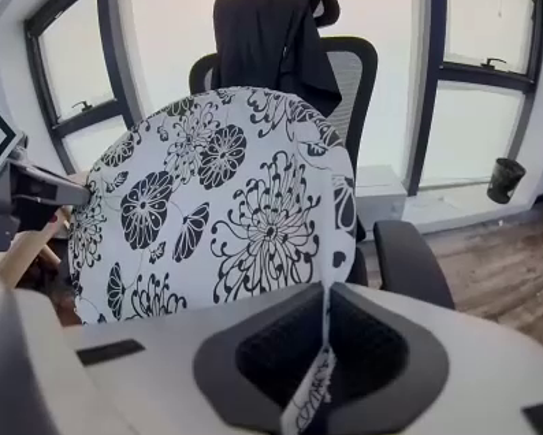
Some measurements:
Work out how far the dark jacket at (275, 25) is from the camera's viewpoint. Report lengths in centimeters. The distance from the camera to the dark jacket at (275, 25) is 39.1 centimeters.
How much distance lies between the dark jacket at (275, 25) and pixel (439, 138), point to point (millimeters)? The distance of the dark jacket at (275, 25) from pixel (439, 138) is about 1153 millimeters.
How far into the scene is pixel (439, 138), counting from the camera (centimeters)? Pixel (439, 138) has a depth from the camera of 92.0 centimeters.
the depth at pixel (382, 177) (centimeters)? Pixel (382, 177) lies at roughly 96.5 centimeters from the camera.
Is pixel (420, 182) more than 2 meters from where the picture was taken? No
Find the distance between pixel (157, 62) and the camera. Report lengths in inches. Seen from the camera, pixel (157, 62) lies at a depth of 37.1 inches.
